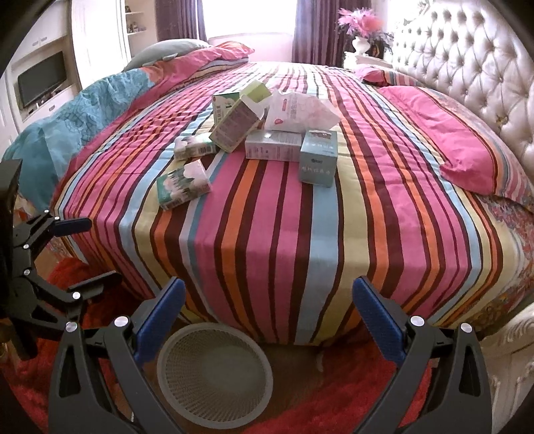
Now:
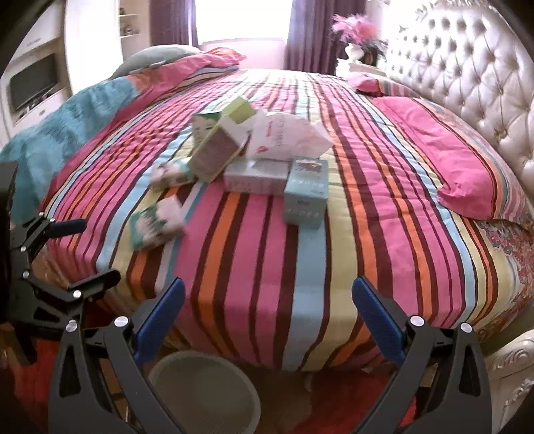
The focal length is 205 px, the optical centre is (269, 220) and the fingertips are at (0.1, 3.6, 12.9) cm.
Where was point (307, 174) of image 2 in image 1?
[318, 139]
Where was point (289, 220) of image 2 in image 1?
[304, 179]
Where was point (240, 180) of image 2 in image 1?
[259, 147]
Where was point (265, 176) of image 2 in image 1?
[282, 143]
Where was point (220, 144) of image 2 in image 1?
[241, 117]
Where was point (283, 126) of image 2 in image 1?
[296, 102]
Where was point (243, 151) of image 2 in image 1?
[261, 124]
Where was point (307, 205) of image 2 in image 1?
[320, 163]
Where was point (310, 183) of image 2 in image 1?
[321, 145]
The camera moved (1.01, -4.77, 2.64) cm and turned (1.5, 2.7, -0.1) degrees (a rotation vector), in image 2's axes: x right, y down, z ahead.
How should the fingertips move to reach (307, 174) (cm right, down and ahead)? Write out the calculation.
Match in image 1: (318, 139)
Lens distortion: too large to triangulate
Estimated depth ≈ 23.7 cm
Right of the camera ≈ 4.5 cm
Down from the camera ≈ -5.5 cm
From the fingertips = (right, down, depth) - fingertips = (4.5, -5.5, 23.7) - (0.1, 3.6, 12.9) = (4.4, -9.1, 10.8) cm
Between the fingers? no
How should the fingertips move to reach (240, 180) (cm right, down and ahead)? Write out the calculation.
Match in image 1: (259, 147)
Lens distortion: too large to triangulate
Estimated depth ≈ 26.7 cm
Right of the camera ≈ -3.9 cm
Down from the camera ≈ -5.3 cm
From the fingertips = (right, down, depth) - fingertips = (-3.9, -5.3, 26.7) - (0.1, 3.6, 12.9) = (-4.0, -8.9, 13.8) cm
Between the fingers? no
